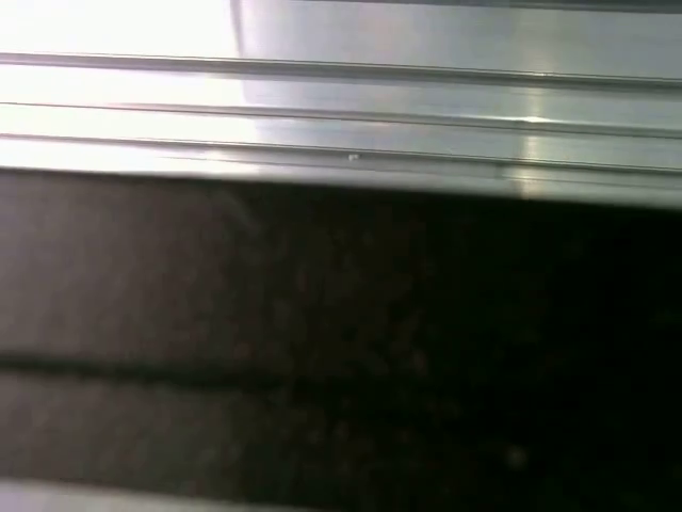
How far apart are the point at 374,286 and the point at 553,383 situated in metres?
0.078

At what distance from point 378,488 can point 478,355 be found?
64 mm

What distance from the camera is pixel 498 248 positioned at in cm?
17.2

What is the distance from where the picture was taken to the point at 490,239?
0.173 meters

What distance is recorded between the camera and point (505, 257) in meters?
0.170

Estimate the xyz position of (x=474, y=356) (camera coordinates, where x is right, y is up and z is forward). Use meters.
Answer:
(0.052, -0.037, 0.165)

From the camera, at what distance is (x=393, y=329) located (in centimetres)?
16.9

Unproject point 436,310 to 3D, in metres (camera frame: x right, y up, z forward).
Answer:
(0.038, -0.019, 0.168)

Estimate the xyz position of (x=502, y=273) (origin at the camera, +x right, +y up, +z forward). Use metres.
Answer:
(0.065, -0.005, 0.169)

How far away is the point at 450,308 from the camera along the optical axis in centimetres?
16.8

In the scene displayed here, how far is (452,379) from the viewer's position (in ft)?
0.539

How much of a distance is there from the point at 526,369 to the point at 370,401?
6.2cm

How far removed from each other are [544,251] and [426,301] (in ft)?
0.171

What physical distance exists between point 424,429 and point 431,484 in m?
0.021

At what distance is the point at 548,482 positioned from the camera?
6.25 inches

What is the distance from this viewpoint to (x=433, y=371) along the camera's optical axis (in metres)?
0.165

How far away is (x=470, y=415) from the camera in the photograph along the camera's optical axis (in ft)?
0.532

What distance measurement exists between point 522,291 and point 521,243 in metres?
0.020
